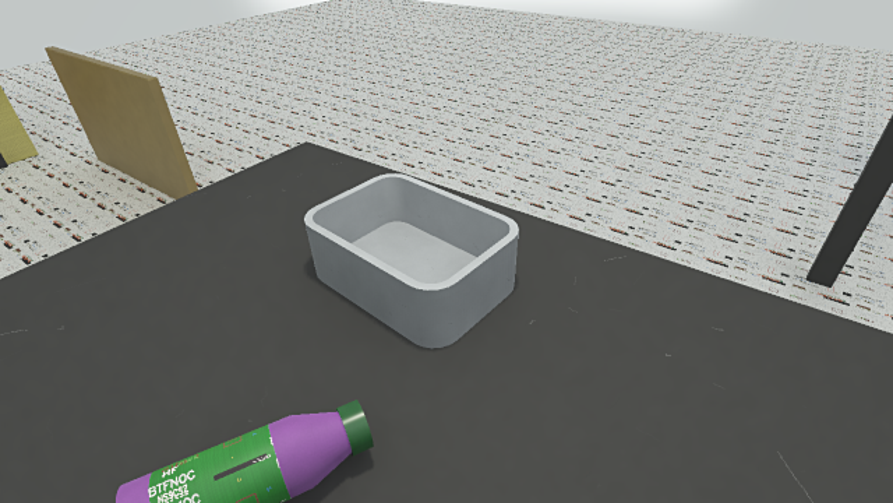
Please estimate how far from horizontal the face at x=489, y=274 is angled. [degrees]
90
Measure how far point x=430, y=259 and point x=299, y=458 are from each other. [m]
0.230
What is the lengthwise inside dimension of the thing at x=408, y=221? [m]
0.153
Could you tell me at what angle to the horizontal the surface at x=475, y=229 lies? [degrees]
90
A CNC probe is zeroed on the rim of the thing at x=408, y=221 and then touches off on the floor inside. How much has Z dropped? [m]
0.052
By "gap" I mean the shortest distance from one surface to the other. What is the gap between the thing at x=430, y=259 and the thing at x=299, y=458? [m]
0.079
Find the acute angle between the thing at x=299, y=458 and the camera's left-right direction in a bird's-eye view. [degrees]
28
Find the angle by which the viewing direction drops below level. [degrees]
36
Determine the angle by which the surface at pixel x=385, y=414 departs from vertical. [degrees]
90
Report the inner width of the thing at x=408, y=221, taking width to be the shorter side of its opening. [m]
0.106
